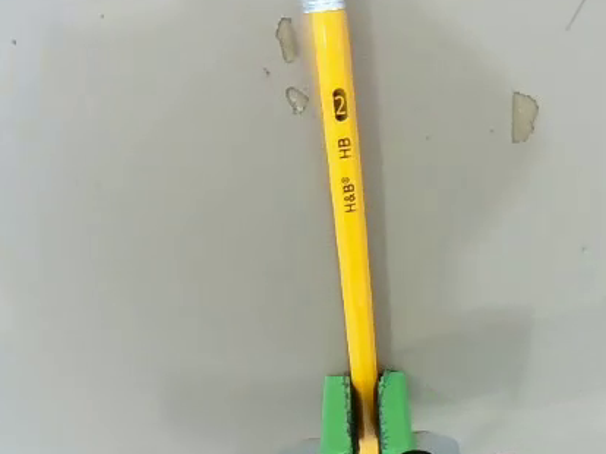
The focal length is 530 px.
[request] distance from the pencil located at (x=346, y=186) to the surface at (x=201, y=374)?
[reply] 8 cm.
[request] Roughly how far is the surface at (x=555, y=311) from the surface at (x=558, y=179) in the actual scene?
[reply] 4 cm.
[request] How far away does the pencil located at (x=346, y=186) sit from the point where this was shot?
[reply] 12 cm.
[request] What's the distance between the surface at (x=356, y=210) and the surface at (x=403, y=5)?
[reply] 5 cm.
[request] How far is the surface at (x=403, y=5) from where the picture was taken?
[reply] 11 cm.
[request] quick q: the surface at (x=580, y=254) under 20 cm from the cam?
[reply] Yes.
